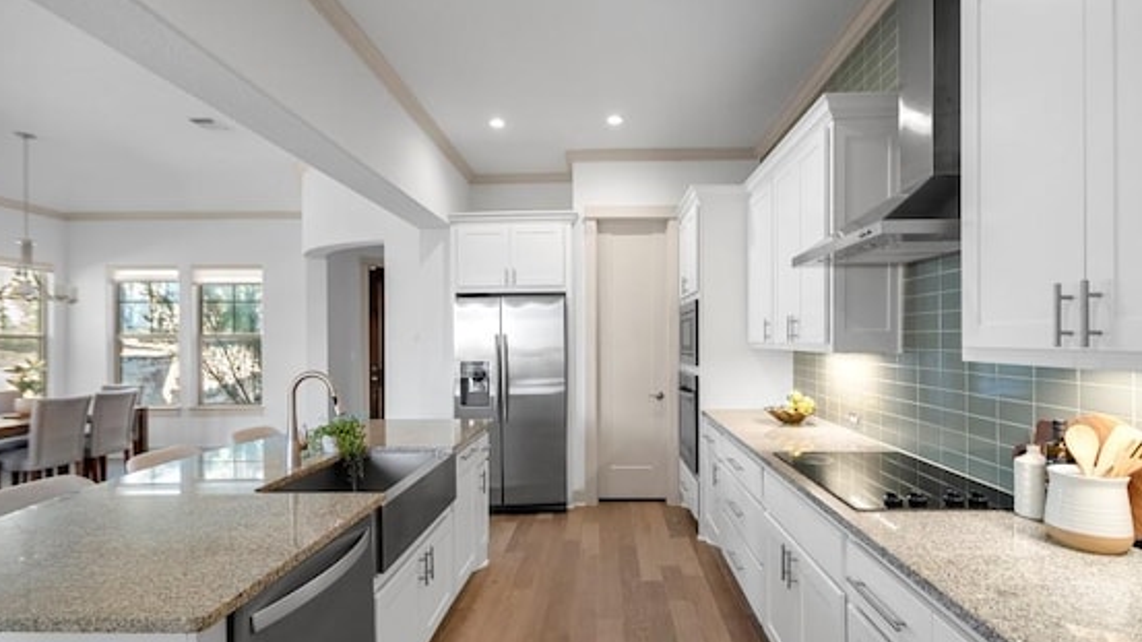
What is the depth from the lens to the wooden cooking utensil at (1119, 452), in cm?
134.5
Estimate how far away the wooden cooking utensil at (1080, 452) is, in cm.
141.5
